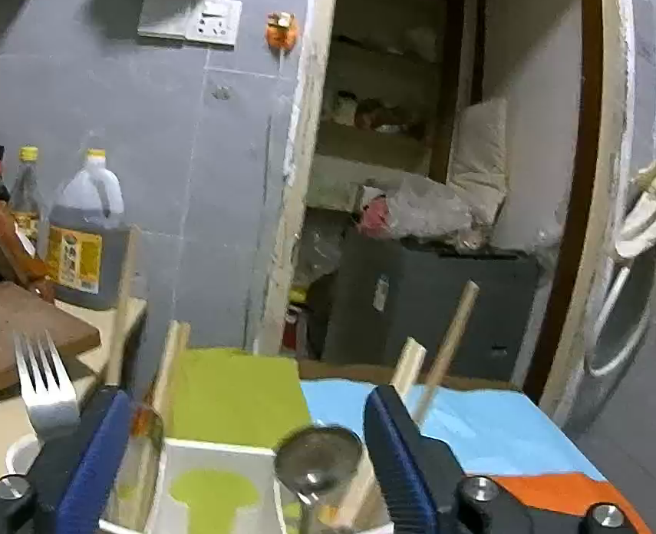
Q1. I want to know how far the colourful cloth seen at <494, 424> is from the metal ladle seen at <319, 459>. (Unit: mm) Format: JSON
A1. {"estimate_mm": 399}

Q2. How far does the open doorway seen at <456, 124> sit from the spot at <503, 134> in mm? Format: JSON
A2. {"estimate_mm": 440}

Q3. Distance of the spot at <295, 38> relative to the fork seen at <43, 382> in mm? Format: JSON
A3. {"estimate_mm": 715}

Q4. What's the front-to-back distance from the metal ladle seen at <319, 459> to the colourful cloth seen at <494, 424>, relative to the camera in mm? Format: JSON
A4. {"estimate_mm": 324}

